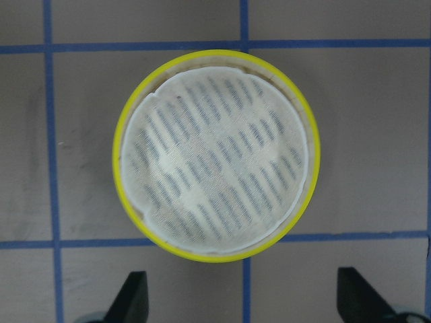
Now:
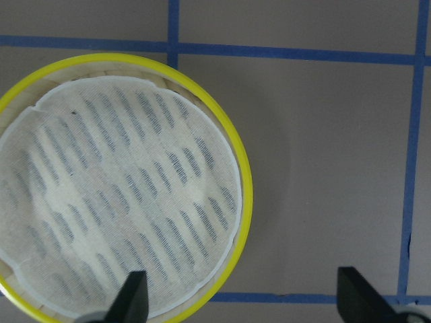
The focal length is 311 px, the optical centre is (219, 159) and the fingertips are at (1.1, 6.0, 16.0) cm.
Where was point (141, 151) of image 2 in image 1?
[228, 124]
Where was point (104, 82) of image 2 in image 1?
[200, 73]
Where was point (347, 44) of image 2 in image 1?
[377, 34]
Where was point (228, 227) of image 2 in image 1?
[297, 177]
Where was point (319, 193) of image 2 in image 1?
[361, 151]
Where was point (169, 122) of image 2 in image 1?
[249, 100]
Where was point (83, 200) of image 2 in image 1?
[187, 163]
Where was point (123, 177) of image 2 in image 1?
[216, 144]
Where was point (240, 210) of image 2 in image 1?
[307, 163]
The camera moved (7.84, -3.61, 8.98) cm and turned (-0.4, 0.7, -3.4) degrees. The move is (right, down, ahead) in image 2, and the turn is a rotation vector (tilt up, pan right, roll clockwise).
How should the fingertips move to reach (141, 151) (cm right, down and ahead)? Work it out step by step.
Same point in image 1: (228, 124)
Lens distortion: small
With the camera's turn undone = (228, 124) rotated by (0.4, -0.7, 3.4) degrees = (226, 122)
Disparity in x = 226 - 141 = 85 px
Pixels from centre = 226 - 219 = 7 px
Depth = (focal length × move right - pixels from centre × move ahead) / disparity = (311 × 7.84 - 7 × 8.98) / 85 = (2438.24 - 62.86) / 85 = 2375.38 / 85 = 27.9 cm
Right of the camera = (x - centre x) × depth / focal length = (141 - 219) × 27.9 / 311 = -7.0 cm
Down from the camera = (y - centre y) × depth / focal length = (151 - 159) × 27.9 / 311 = -0.7 cm
Offset = (right, down, depth) - fingertips = (-7.0, -0.7, 27.9) - (1.1, 6.0, 16.0) = (-8.1, -6.7, 11.9) cm
Between the fingers? no
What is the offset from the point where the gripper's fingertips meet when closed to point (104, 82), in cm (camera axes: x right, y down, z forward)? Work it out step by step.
Same point in image 1: (200, 73)
Lens distortion: small
With the camera's turn undone = (200, 73) rotated by (0.4, -0.7, 3.4) degrees = (201, 70)
Disparity in x = 201 - 104 = 97 px
Pixels from centre = 201 - 219 = -18 px
Depth = (focal length × move right - pixels from centre × move ahead) / disparity = (311 × 7.84 - (-18) × 8.98) / 97 = (2438.24 - (-161.64)) / 97 = 2599.88 / 97 = 26.8 cm
Right of the camera = (x - centre x) × depth / focal length = (104 - 219) × 26.8 / 311 = -9.9 cm
Down from the camera = (y - centre y) × depth / focal length = (82 - 159) × 26.8 / 311 = -6.6 cm
Offset = (right, down, depth) - fingertips = (-9.9, -6.6, 26.8) - (1.1, 6.0, 16.0) = (-11.0, -12.6, 10.8) cm
Between the fingers? no
